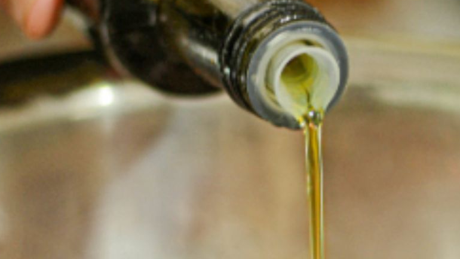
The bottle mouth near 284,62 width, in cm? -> A grasp on the bottle mouth near 284,62 requires a jaw opening of about 3.3 centimeters.
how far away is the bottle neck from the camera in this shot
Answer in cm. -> The distance from the camera to the bottle neck is 32.3 centimeters.
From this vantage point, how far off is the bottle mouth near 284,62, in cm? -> Along the camera's viewing axis, the bottle mouth near 284,62 is 32.6 centimeters out.
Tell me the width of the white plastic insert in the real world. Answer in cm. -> To fit around the white plastic insert, the fingers should spread 2.1 centimeters.
